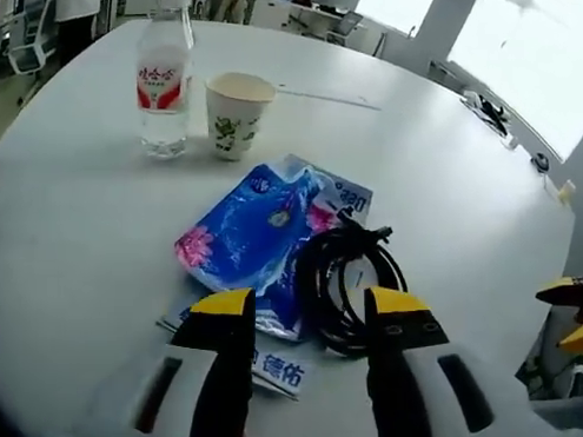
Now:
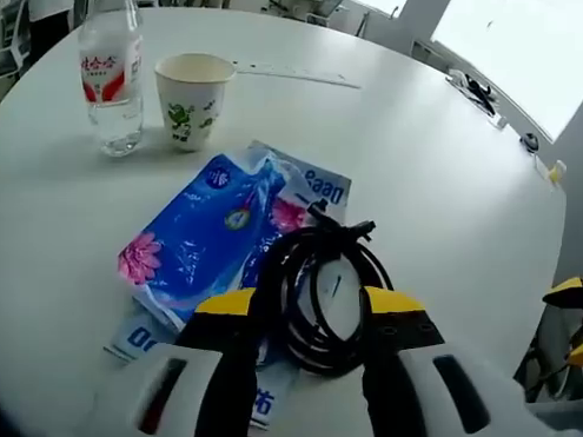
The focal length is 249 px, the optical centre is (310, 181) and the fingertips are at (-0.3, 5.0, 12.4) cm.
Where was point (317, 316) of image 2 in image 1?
[344, 302]
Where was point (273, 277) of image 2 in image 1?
[308, 268]
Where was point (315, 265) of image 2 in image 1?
[341, 261]
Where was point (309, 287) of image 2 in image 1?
[337, 278]
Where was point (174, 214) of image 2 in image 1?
[224, 212]
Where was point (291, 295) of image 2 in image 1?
[323, 283]
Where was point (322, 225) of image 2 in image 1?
[348, 228]
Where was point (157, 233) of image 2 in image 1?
[209, 227]
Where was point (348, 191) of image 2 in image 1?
[369, 201]
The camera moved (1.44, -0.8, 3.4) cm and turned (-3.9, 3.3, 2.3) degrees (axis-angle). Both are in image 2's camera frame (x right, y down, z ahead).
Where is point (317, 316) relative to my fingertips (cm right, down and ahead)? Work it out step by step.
Same point in image 1: (344, 302)
Lens distortion: significant, but it mostly cancels in the depth
With the camera's turn undone = (344, 302) rotated by (3.9, -3.3, -2.3) degrees = (333, 280)
Shift in y = 280 − 316 = -36 px
Pixels from centre = 280 − 181 = 99 px
Depth = (focal length × move down − pixels from centre × move ahead) ÷ shift = (249 × (-0.8) − 99 × 3.4) ÷ (-36) = (-199.2 − 336.6) ÷ (-36) = -535.8 ÷ (-36) = 14.9 cm
Right of the camera ≈ 0.4 cm
Down from the camera ≈ 9.0 cm
Offset = (right, down, depth) − fingertips = (0.4, 9.0, 14.9) − (-0.3, 5.0, 12.4) = (0.7, 4.0, 2.5) cm
Is that point where the fingertips would close? no
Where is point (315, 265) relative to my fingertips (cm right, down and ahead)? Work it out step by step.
Same point in image 1: (341, 261)
Lens distortion: small
With the camera's turn undone = (341, 261) rotated by (3.9, -3.3, -2.3) degrees = (329, 241)
Shift in y = 241 − 265 = -24 px
Pixels from centre = 241 − 181 = 60 px
Depth = (focal length × move down − pixels from centre × move ahead) ÷ shift = (249 × (-0.8) − 60 × 3.4) ÷ (-24) = (-199.2 − 204) ÷ (-24) = -403.2 ÷ (-24) = 16.8 cm
Right of the camera ≈ 0.3 cm
Down from the camera ≈ 5.9 cm
Offset = (right, down, depth) − fingertips = (0.3, 5.9, 16.8) − (-0.3, 5.0, 12.4) = (0.6, 0.9, 4.4) cm
Is that point where the fingertips would close? no
